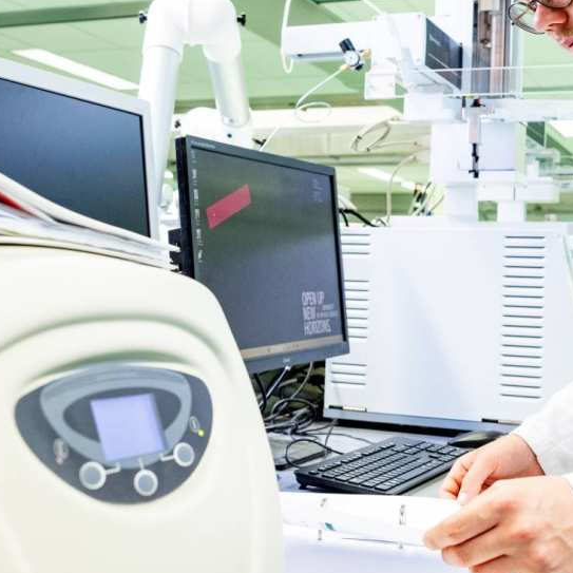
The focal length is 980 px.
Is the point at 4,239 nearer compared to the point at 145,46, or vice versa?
the point at 4,239

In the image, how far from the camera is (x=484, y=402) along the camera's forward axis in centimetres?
187

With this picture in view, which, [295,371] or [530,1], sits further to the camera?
[295,371]

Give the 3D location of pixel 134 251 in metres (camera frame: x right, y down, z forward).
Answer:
(-0.10, -0.02, 0.66)

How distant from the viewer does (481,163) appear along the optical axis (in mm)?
2127

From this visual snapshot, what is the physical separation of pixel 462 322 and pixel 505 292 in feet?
0.32

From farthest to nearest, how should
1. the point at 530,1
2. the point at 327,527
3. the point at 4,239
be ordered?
the point at 530,1
the point at 327,527
the point at 4,239

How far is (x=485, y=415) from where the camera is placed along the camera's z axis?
1871 mm

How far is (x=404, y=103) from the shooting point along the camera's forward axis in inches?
80.7

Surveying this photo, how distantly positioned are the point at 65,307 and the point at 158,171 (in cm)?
95

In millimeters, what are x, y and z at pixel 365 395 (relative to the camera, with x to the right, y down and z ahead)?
(156, 214, 1953)

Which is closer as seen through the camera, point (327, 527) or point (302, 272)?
point (327, 527)

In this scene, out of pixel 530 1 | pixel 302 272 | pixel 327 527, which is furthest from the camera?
pixel 302 272

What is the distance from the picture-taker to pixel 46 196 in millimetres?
1177

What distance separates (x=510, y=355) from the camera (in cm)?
186

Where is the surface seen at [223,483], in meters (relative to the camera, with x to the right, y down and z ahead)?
(-0.04, 0.11, 0.57)

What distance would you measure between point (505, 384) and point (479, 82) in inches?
23.0

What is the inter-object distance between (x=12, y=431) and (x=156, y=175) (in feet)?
3.19

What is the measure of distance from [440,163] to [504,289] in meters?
0.40

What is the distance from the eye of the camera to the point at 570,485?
822 millimetres

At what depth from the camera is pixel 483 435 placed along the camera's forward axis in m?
1.77

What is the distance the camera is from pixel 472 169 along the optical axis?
208 cm
